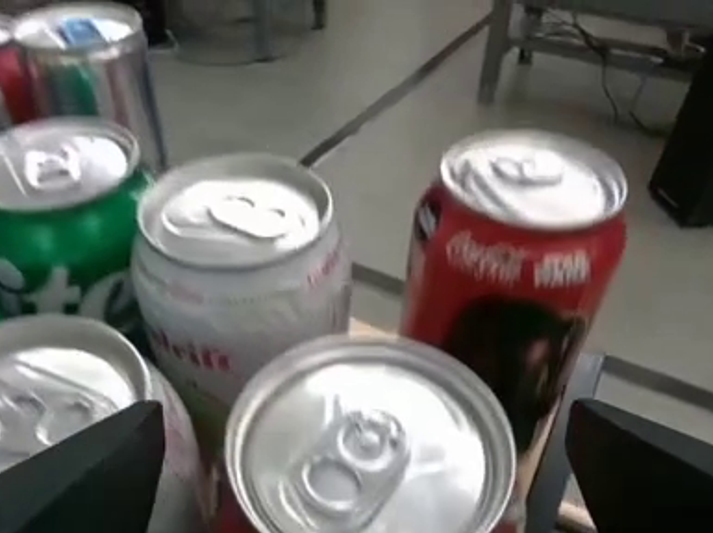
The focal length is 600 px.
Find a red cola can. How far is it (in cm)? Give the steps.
Position in the image: (517, 228)
Opposite edges: (413, 233), (594, 314)
Span in the image = sqrt((594 - 413)^2 + (314 - 233)^2) = 198 px
Physical span: about 6.0 cm
Distance from the camera = focal length * physical span / span in the image = 600 * 6.0 / 198 = 18.2 cm
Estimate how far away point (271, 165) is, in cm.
18.3
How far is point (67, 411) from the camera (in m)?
0.119
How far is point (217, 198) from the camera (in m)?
0.171
